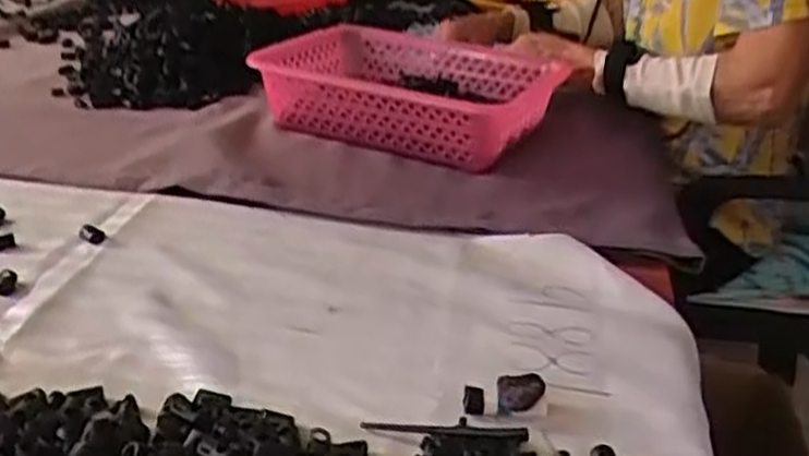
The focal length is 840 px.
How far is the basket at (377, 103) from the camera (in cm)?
77.7
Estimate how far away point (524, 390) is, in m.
0.47
